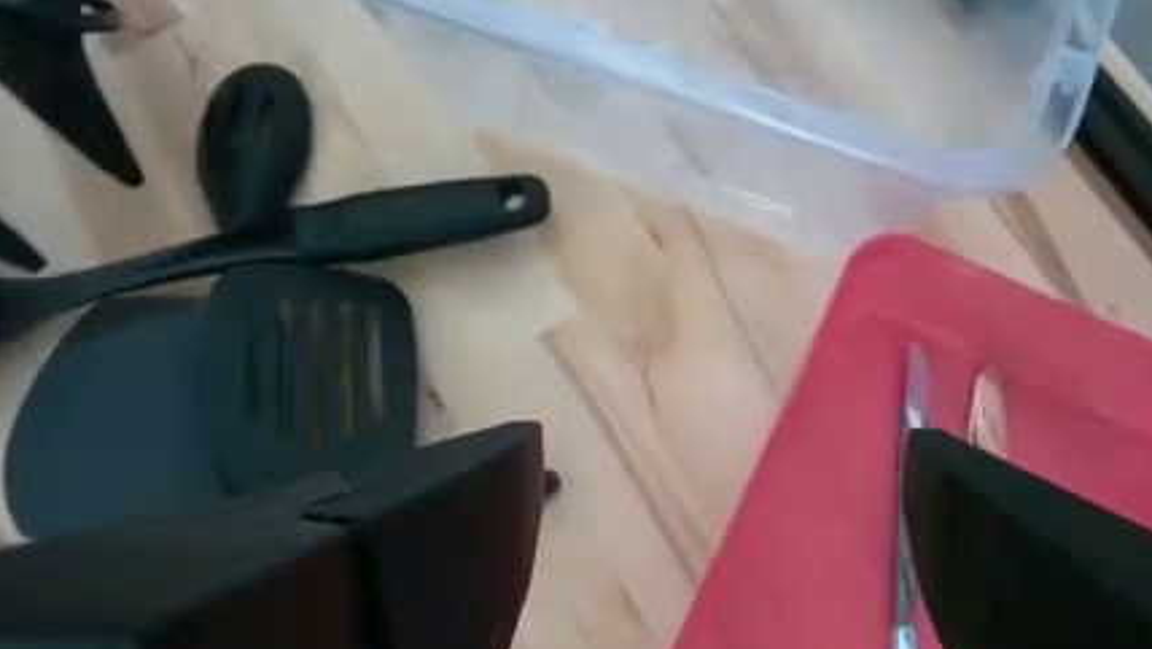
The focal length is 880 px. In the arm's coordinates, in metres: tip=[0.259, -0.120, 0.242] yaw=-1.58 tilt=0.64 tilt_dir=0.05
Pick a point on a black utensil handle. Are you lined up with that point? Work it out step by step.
Black utensil handle: pixel (386, 224)
Going straight down, the gripper lands at: (692, 538)
Error right in the image ≈ -0.127 m
Error up in the image ≈ 0.126 m
Image right, in the arm's axes = (cos(yaw), sin(yaw)) = (cos(-1.58), sin(-1.58)) = (-0.009, -1.000)
Image up, in the arm's axes = (-sin(yaw), cos(yaw)) = (1.000, -0.009)
Move = error right * image right + error up * image up = -0.127 * (-0.009, -1.000) + 0.126 * (1.000, -0.009) = (0.127, 0.126) m
Target = tip + move = (0.259, -0.120) + (0.127, 0.126) = (0.386, 0.006) m
Distance to move = sqrt(0.127^2 + 0.126^2) = 0.179 m
Lined up (within 0.02 m)? 0.179 >= 0.02, so no
